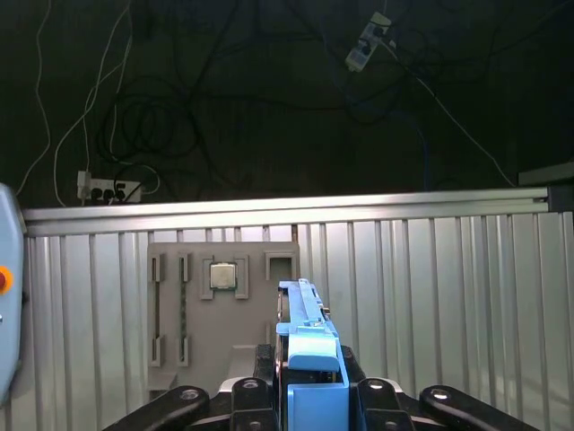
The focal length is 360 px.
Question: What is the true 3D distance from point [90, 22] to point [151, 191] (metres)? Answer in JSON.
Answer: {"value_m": 0.664}

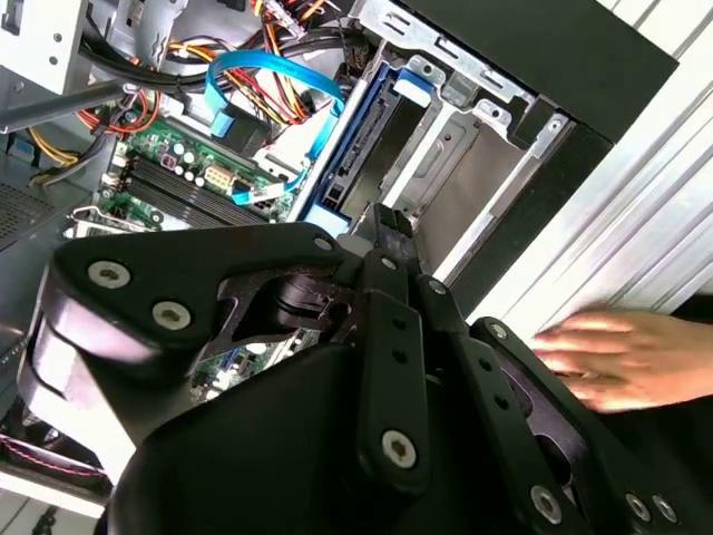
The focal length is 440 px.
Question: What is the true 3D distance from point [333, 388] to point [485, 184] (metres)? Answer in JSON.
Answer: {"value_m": 0.227}

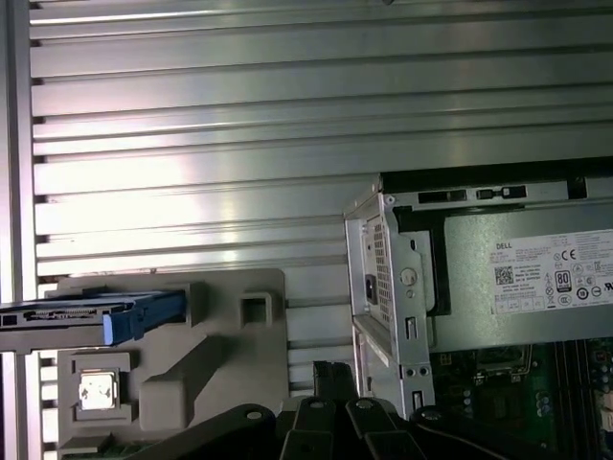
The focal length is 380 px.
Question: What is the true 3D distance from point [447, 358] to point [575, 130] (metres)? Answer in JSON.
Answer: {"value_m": 0.266}

